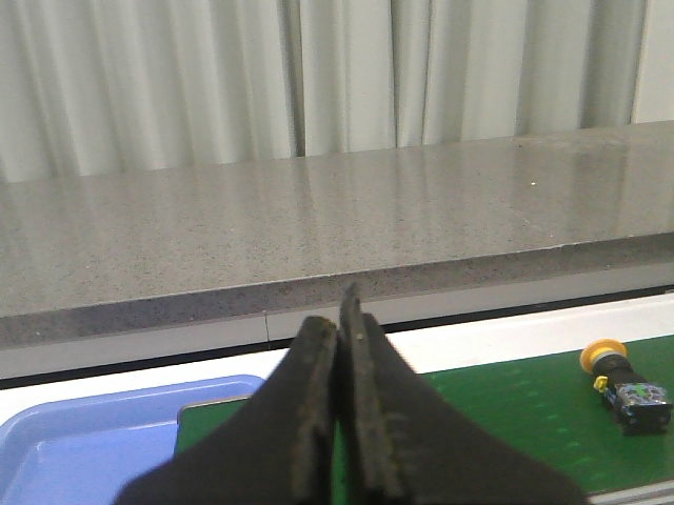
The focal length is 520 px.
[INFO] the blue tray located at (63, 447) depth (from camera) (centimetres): 51.0
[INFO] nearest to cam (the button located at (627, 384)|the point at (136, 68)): button located at (627, 384)
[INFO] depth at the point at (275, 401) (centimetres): 8.1
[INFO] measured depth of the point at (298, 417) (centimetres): 7.6
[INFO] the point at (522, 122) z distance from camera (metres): 1.243
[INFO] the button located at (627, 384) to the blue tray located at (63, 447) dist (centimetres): 51.3
